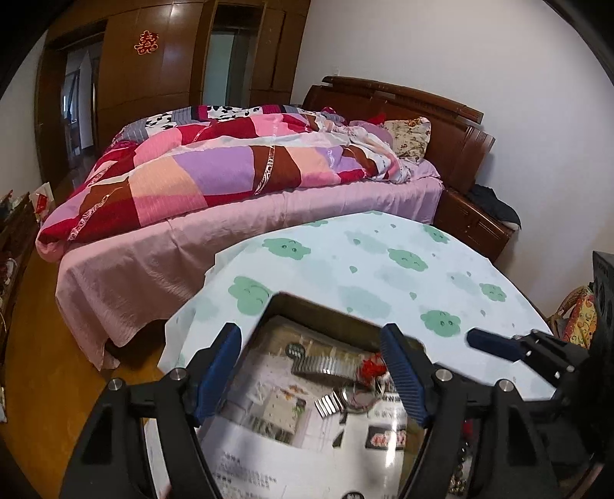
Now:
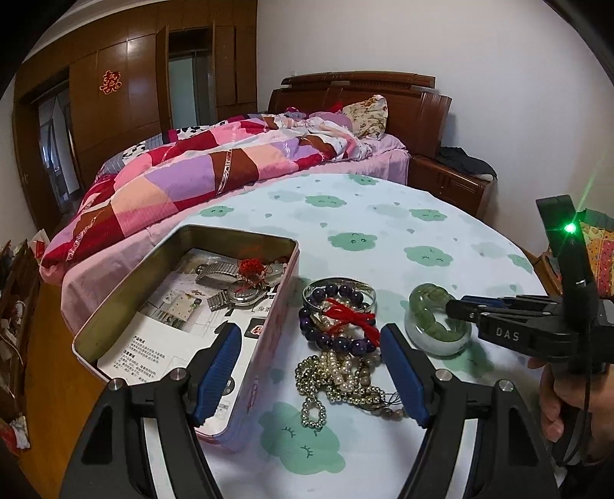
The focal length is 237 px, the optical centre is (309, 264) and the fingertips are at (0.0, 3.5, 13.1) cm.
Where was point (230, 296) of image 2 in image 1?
[341, 399]
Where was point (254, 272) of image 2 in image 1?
[374, 376]
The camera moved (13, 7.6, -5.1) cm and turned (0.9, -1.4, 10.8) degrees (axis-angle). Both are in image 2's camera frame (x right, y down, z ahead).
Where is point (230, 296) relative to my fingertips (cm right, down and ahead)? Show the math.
Same point in image 1: (341, 399)
Lens distortion: too large to triangulate
Depth by eye ≈ 21.5 cm
Right of the camera ≈ -7.6 cm
Down from the camera ≈ 3.1 cm
From the fingertips = (right, down, depth) - fingertips = (-7.6, 3.1, 21.5) - (0.0, 3.5, 13.1) = (-7.6, -0.4, 8.4) cm
Between the fingers? no
